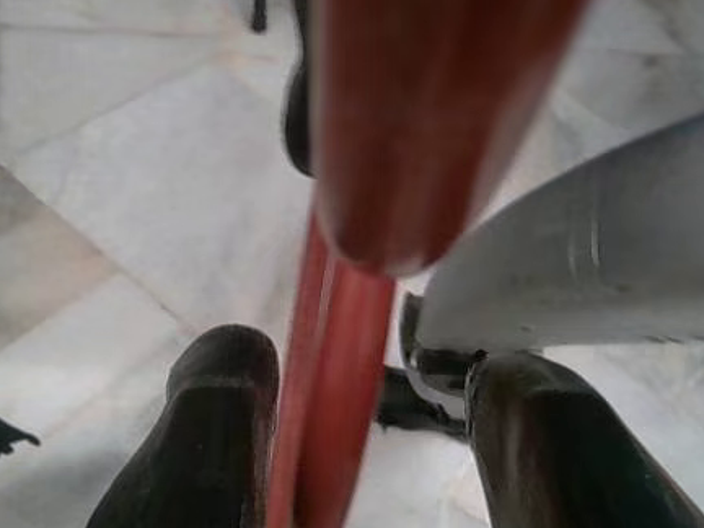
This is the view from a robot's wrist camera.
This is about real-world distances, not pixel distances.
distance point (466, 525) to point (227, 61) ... 0.707 m
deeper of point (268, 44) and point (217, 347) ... point (268, 44)
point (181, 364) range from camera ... 0.089 m
